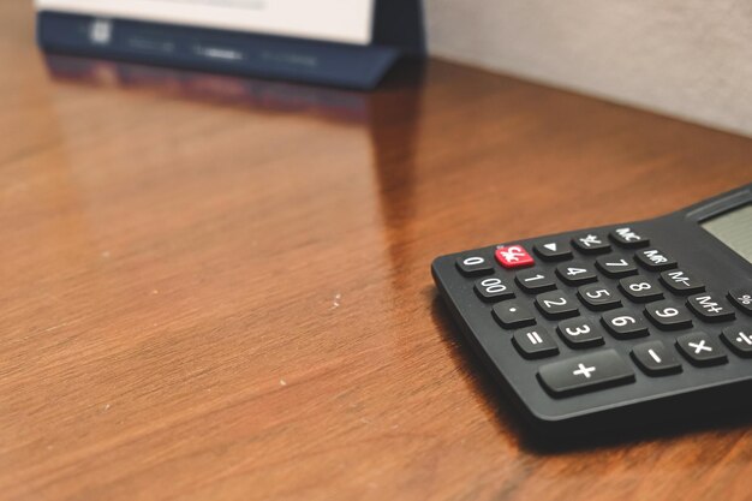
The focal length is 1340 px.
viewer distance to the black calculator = 44.3 cm
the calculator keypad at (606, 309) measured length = 10.0 cm
